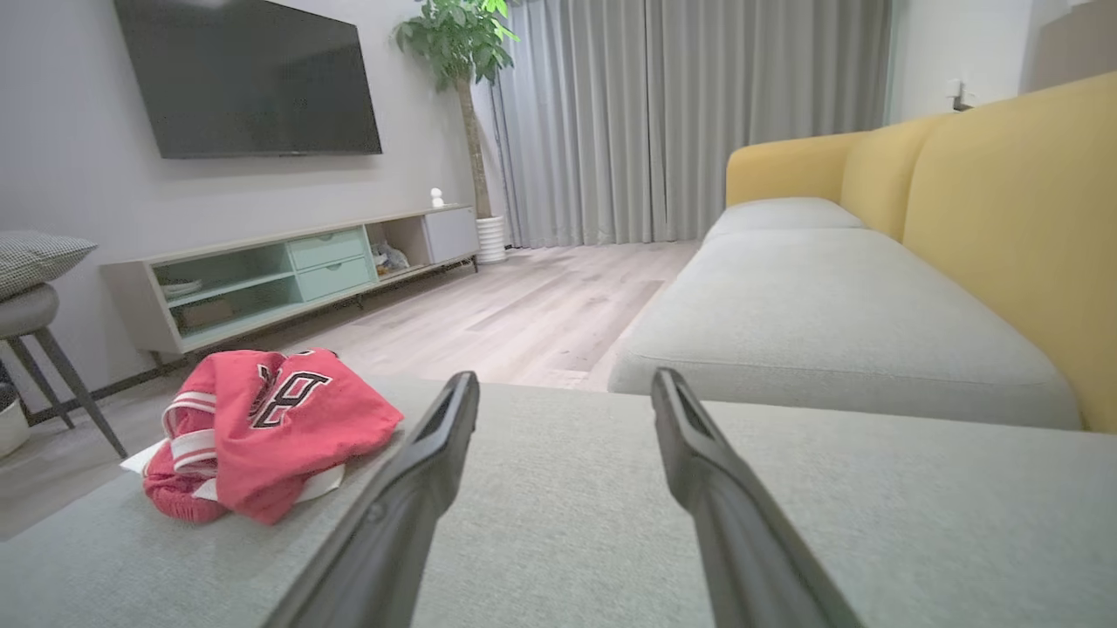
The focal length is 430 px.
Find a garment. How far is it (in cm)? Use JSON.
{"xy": [273, 415], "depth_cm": 34.1}
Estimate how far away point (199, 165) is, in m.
1.83
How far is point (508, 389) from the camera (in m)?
0.49
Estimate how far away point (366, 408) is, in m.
0.39
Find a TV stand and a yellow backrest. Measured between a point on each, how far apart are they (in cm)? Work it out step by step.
TV stand: pixel (273, 277), depth ≈ 192.6 cm
Yellow backrest: pixel (1010, 225), depth ≈ 67.1 cm
Offset in the image plane ≈ 203.2 cm
Depth offset = 192.6 - 67.1 = 125.5 cm
Distance = sqrt(offset in the image plane^2 + depth offset^2) = sqrt(203.2^2 + 125.5^2) = 238.8 cm
